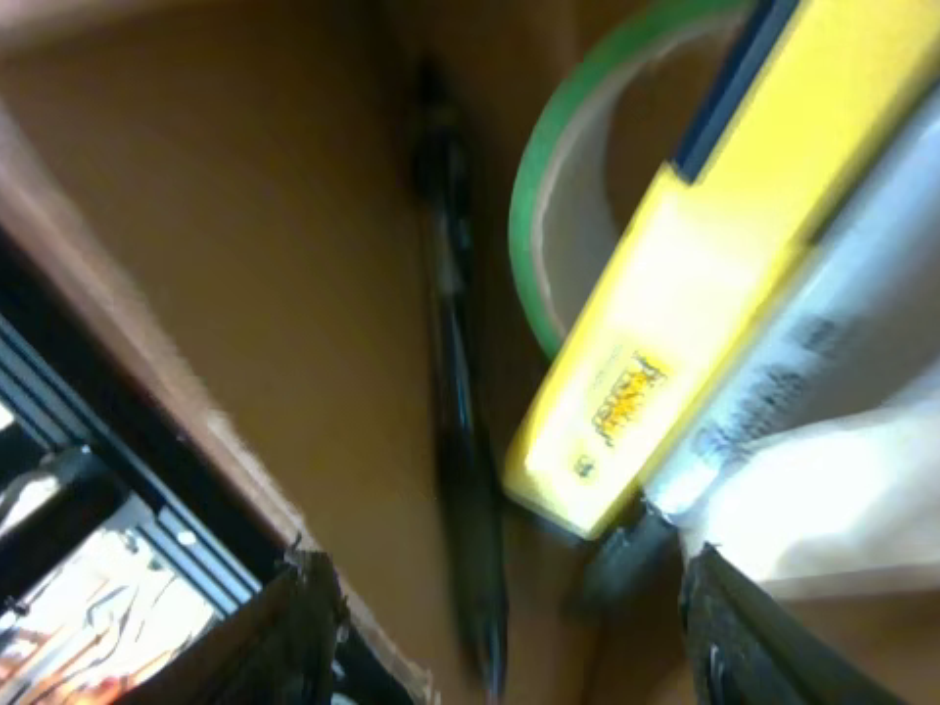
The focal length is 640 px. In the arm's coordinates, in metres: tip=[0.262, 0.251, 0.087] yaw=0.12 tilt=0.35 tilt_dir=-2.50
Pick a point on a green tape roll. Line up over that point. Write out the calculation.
Green tape roll: at (551, 181)
Spot straight below the gripper: (569, 437)
Error right in the picture ≈ -0.011 m
Error up in the picture ≈ 0.043 m
Picture right, in the arm's axes = (cos(yaw), sin(yaw)) = (cos(0.12), sin(0.12)) = (0.993, 0.120)
Picture up, in the arm's axes = (-sin(yaw), cos(yaw)) = (-0.120, 0.993)
Move = error right × picture right + error up × picture up = -0.011 × (0.993, 0.120) + 0.043 × (-0.120, 0.993) = (-0.016, 0.041) m
Goal = tip + move = (0.262, 0.251) + (-0.016, 0.041) = (0.246, 0.292) m
Length of the move = √((-0.016)² + 0.041²) = 0.044 m
Lined up before the move (within 0.02 m)? 0.044 ≥ 0.02, so no
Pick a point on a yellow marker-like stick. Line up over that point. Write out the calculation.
Yellow marker-like stick: at (680, 312)
Spot straight below the gripper: (569, 437)
Error right in the picture ≈ 0.016 m
Error up in the picture ≈ 0.030 m
Picture right, in the arm's axes = (cos(yaw), sin(yaw)) = (cos(0.12), sin(0.12)) = (0.993, 0.120)
Picture up, in the arm's axes = (-sin(yaw), cos(yaw)) = (-0.120, 0.993)
Move = error right × picture right + error up × picture up = 0.016 × (0.993, 0.120) + 0.030 × (-0.120, 0.993) = (0.012, 0.032) m
Goal = tip + move = (0.262, 0.251) + (0.012, 0.032) = (0.274, 0.283) m
Length of the move = √(0.012² + 0.032²) = 0.034 m
Lined up before the move (within 0.02 m)? 0.034 ≥ 0.02, so no
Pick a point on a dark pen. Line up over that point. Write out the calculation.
Dark pen: at (449, 373)
Spot straight below the gripper: (569, 437)
Error right in the picture ≈ -0.030 m
Error up in the picture ≈ 0.001 m
Picture right, in the arm's axes = (cos(yaw), sin(yaw)) = (cos(0.12), sin(0.12)) = (0.993, 0.120)
Picture up, in the arm's axes = (-sin(yaw), cos(yaw)) = (-0.120, 0.993)
Move = error right × picture right + error up × picture up = -0.030 × (0.993, 0.120) + 0.001 × (-0.120, 0.993) = (-0.030, -0.003) m
Goal = tip + move = (0.262, 0.251) + (-0.030, -0.003) = (0.232, 0.248) m
Length of the move = √((-0.030)² + (-0.003)²) = 0.030 m
Lined up before the move (within 0.02 m)? 0.030 ≥ 0.02, so no
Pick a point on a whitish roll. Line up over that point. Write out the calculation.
Whitish roll: at (931, 480)
Spot straight below the gripper: (569, 437)
Error right in the picture ≈ 0.059 m
Error up in the picture ≈ 0.009 m (measured in the arm's xy plane; from this camera angle, the point appears below the landing spot)
Picture right, in the arm's axes = (cos(yaw), sin(yaw)) = (cos(0.12), sin(0.12)) = (0.993, 0.120)
Picture up, in the arm's axes = (-sin(yaw), cos(yaw)) = (-0.120, 0.993)
Move = error right × picture right + error up × picture up = 0.059 × (0.993, 0.120) + 0.009 × (-0.120, 0.993) = (0.058, 0.016) m
Goal = tip + move = (0.262, 0.251) + (0.058, 0.016) = (0.320, 0.267) m
Length of the move = √(0.058² + 0.016²) = 0.060 m
Lined up before the move (within 0.02 m)? 0.060 ≥ 0.02, so no
